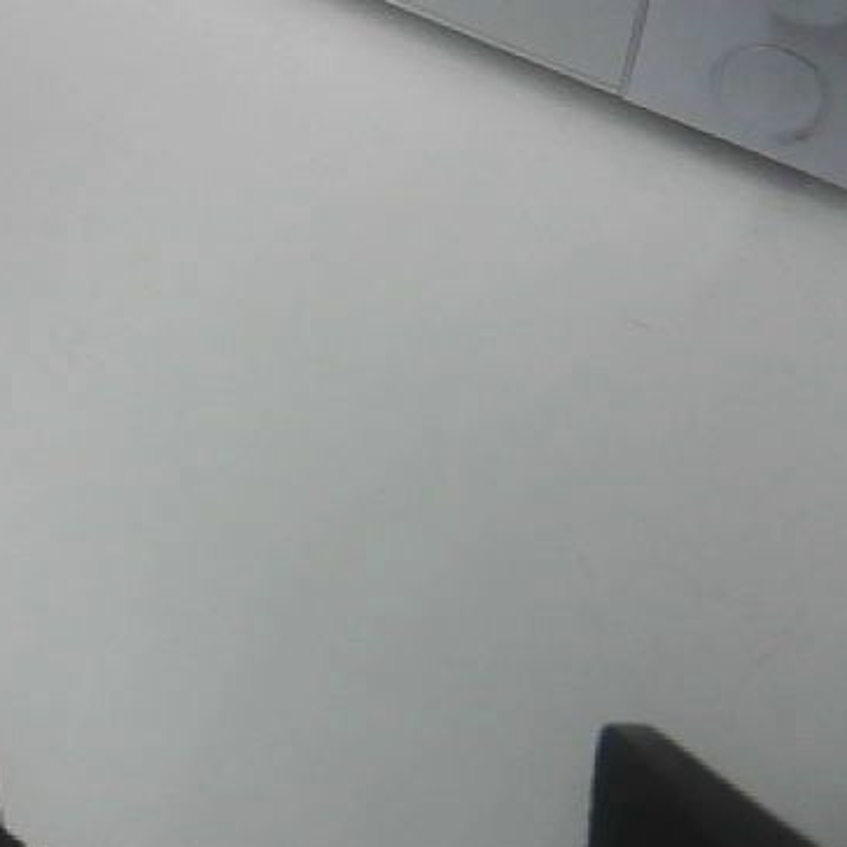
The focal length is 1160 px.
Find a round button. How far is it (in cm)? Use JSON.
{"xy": [773, 92], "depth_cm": 36.2}
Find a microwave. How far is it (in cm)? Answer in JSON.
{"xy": [829, 87], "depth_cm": 34.7}
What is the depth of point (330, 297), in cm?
40.7
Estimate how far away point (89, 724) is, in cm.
36.2
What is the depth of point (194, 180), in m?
0.433
